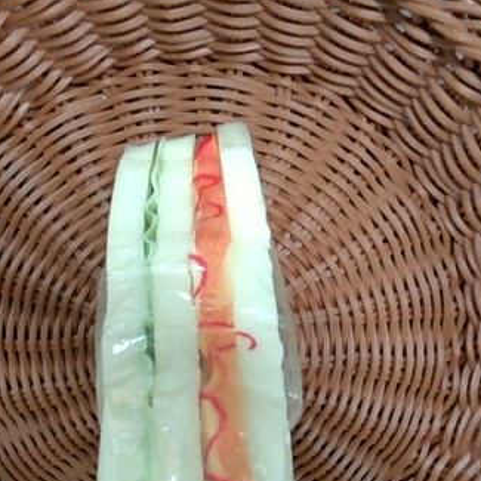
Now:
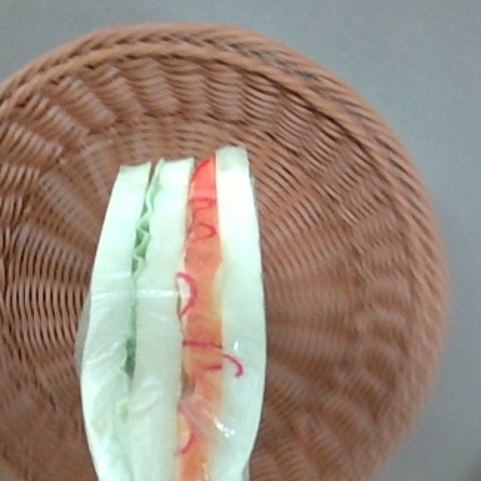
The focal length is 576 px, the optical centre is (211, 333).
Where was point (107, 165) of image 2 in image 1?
[98, 133]
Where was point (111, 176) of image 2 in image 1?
[105, 151]
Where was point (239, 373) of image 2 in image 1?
moved
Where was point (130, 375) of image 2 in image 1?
moved
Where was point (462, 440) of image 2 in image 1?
out of view
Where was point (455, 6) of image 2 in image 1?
out of view
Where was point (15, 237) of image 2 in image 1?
out of view
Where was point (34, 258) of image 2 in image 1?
out of view
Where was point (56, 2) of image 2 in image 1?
out of view
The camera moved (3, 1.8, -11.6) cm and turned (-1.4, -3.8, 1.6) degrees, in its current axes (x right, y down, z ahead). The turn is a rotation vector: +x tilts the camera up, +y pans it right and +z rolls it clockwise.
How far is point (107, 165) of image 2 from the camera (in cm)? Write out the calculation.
Match in image 1: (98, 133)
Lens distortion: small
With the camera's turn undone = (98, 133) rotated by (1.4, 3.8, -1.6) degrees = (131, 122)
Parallax in y = 122 - 165 = -43 px
Pixels from centre = 122 - 333 = -211 px
Depth = (focal length * move down - pixels from centre * move ahead) / parallax = (576 * 1.8 - (-211) * (-11.6)) / (-43) = (1036.8 - 2447.6) / (-43) = -1410.8 / (-43) = 32.8 cm
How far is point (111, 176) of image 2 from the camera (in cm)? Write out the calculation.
Match in image 1: (105, 151)
Lens distortion: small
With the camera's turn undone = (105, 151) rotated by (1.4, 3.8, -1.6) degrees = (138, 140)
Parallax in y = 140 - 176 = -36 px
Pixels from centre = 140 - 333 = -193 px
Depth = (focal length * move down - pixels from centre * move ahead) / parallax = (576 * 1.8 - (-193) * (-11.6)) / (-36) = (1036.8 - 2238.8) / (-36) = -1202 / (-36) = 33.4 cm
